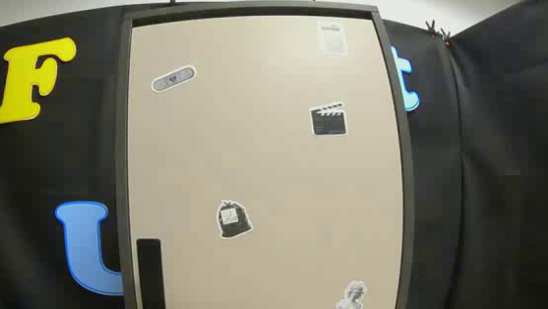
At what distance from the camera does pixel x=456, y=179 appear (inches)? Maybe 41 inches.
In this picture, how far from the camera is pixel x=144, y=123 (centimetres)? 39 centimetres or so.
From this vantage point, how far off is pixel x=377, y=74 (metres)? It's 0.42 metres away.
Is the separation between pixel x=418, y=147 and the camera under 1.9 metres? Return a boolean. True
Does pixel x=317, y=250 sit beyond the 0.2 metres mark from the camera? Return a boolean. True
